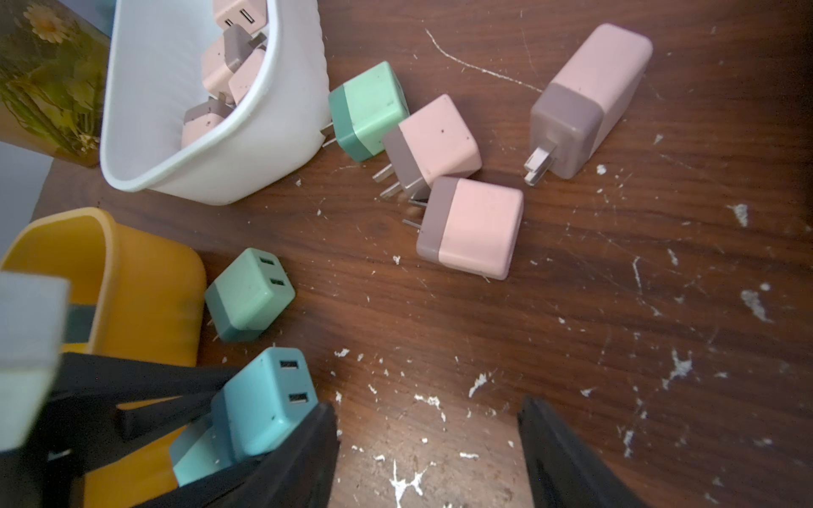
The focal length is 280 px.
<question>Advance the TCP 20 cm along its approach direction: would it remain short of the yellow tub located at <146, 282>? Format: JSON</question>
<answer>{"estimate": false}</answer>
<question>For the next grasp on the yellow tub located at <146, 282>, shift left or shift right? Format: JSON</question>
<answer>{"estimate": "left"}</answer>
